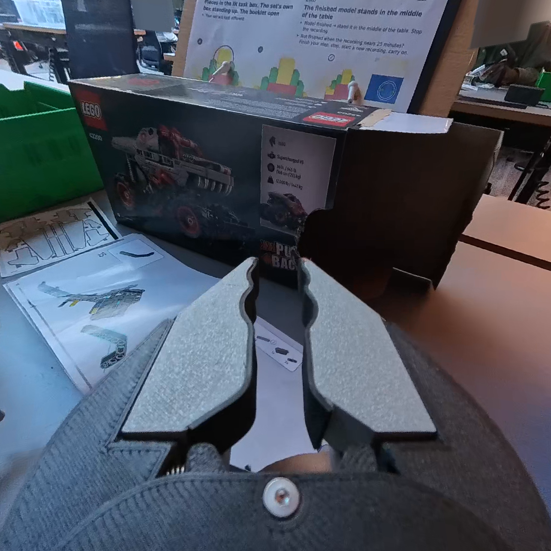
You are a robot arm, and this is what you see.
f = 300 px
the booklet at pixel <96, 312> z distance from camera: 22.8 centimetres
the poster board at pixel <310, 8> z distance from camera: 32.7 centimetres
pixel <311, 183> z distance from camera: 21.8 centimetres
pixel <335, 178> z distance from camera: 20.7 centimetres
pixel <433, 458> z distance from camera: 5.7 centimetres
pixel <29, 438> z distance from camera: 17.6 centimetres
